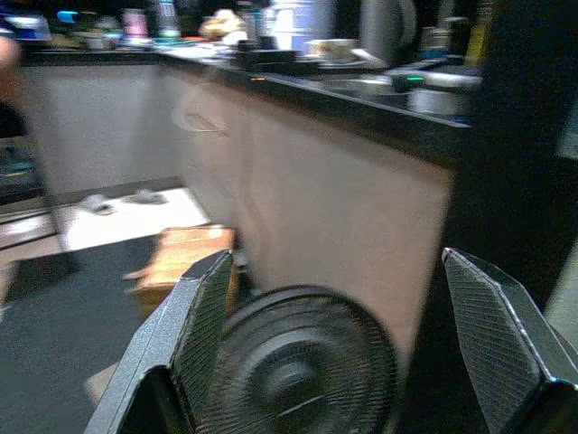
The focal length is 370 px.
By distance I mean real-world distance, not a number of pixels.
| point (x=281, y=137) → point (x=462, y=316) length | 86 centimetres |
| point (x=144, y=375) distance to camera | 6 centimetres |
| nearer item, point (x=372, y=172) vs point (x=327, y=316) | Point (x=327, y=316) |
| depth to point (x=462, y=316) | 10 centimetres |
| farther from viewpoint point (x=239, y=401) vs point (x=367, y=413) | Point (x=367, y=413) |
| distance point (x=239, y=401) to point (x=372, y=172) | 41 centimetres |
| estimated depth of point (x=281, y=137) | 92 centimetres |
